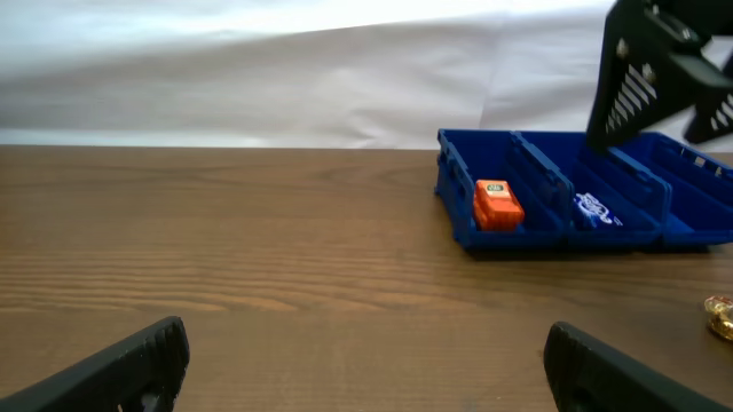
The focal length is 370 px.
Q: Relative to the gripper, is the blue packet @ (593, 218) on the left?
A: no
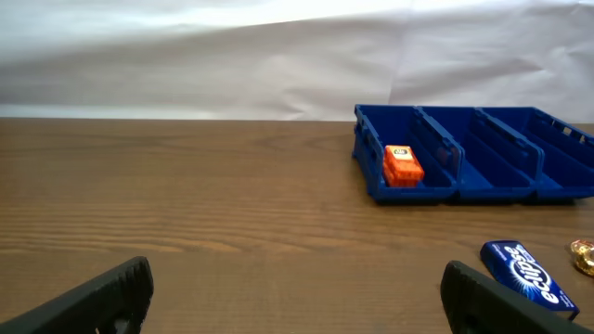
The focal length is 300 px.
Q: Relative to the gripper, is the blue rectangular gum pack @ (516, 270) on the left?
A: no
